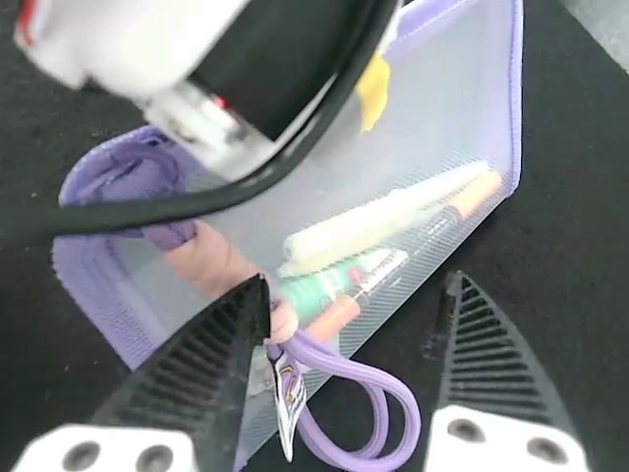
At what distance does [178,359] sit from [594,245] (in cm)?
28.1

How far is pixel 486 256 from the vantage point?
0.850 ft

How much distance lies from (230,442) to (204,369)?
0.016 metres

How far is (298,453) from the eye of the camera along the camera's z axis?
0.612 feet

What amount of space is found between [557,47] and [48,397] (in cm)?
42.9

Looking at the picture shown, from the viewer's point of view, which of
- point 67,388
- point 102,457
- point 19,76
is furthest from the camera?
point 19,76

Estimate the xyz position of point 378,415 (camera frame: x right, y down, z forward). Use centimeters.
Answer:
(3.2, 8.2, 20.0)

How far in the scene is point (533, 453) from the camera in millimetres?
73

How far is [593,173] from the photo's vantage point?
315mm

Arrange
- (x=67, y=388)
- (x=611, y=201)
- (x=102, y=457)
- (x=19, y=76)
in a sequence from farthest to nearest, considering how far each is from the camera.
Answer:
1. (x=611, y=201)
2. (x=19, y=76)
3. (x=67, y=388)
4. (x=102, y=457)

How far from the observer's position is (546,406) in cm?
8.1

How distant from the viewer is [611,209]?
0.303 meters

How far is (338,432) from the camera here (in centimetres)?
19.6

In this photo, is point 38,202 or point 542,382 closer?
point 542,382

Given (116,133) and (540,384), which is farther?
(116,133)

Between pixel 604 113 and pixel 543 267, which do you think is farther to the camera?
pixel 604 113

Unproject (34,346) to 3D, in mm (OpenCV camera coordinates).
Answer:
(-109, 46, 178)

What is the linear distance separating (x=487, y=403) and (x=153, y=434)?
60 millimetres

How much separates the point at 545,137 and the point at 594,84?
0.096 m

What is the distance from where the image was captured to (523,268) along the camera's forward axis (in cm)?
26.2

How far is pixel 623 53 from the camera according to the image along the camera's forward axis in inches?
19.47

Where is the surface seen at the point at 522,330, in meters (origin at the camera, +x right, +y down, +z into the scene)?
(0.116, 0.054, 0.242)

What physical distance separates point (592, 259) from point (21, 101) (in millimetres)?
336
